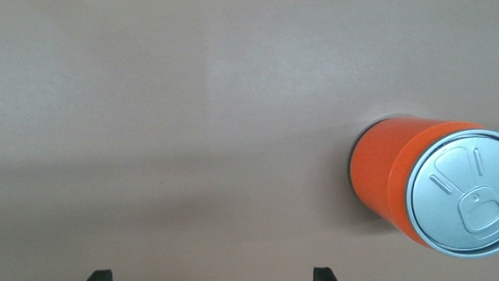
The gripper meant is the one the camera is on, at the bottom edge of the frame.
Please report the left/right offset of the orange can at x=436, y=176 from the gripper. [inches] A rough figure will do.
10 in to the right
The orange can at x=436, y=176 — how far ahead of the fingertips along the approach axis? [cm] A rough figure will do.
About 26 cm
